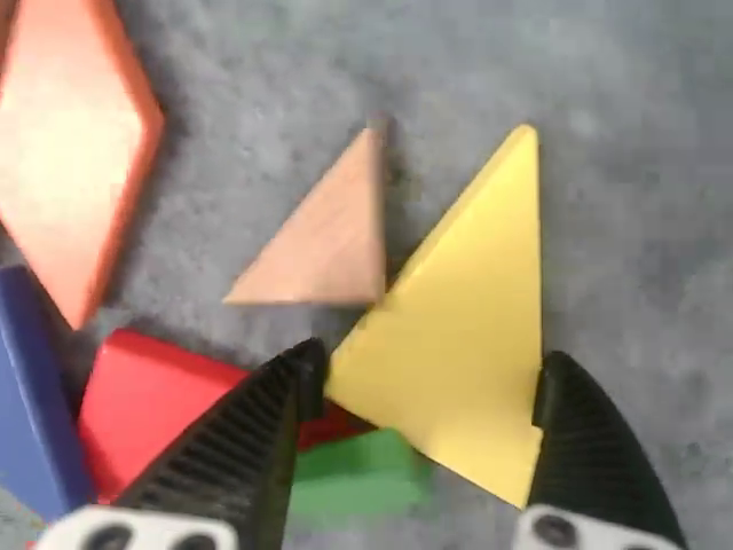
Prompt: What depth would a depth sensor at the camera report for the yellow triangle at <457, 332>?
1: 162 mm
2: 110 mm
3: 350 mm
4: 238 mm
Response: 2: 110 mm

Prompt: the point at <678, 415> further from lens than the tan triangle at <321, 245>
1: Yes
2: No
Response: 1: Yes

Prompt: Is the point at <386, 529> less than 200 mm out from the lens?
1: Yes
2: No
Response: 1: Yes

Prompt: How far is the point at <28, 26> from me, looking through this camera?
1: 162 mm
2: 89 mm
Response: 2: 89 mm

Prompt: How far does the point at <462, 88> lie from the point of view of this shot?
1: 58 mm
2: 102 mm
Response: 2: 102 mm

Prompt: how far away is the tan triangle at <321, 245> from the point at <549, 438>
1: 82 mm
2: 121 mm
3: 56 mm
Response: 3: 56 mm

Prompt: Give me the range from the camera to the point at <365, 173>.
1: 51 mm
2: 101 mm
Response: 2: 101 mm

